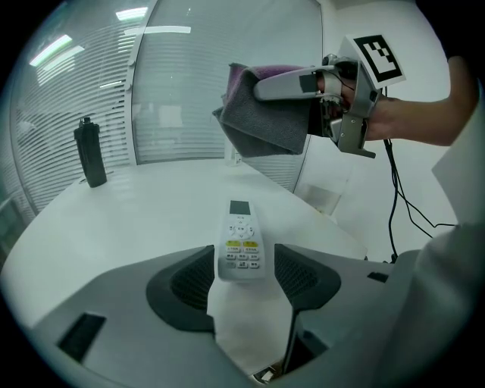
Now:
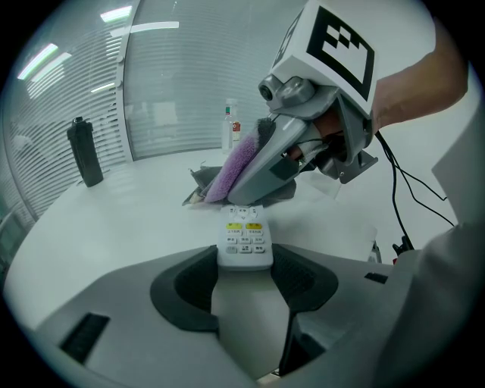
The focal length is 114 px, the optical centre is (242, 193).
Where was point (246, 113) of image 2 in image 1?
hidden
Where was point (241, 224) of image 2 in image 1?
[239, 241]
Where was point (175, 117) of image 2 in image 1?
[180, 120]
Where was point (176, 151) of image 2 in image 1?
[179, 155]
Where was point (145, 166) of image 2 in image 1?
[147, 169]
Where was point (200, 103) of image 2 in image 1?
[206, 110]
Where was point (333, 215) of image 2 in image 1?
[326, 233]
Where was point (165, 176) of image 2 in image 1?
[168, 182]
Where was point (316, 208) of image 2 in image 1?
[310, 226]
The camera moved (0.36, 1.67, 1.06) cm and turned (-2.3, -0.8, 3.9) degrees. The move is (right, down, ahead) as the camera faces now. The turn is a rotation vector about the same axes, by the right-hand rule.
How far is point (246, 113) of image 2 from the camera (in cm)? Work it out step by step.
In image 1: hidden, so can't triangulate
Depth ≈ 50.9 cm
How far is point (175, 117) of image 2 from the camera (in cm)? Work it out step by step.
In image 1: (180, 120)
Lens distortion: too large to triangulate
Depth ≈ 38.2 cm
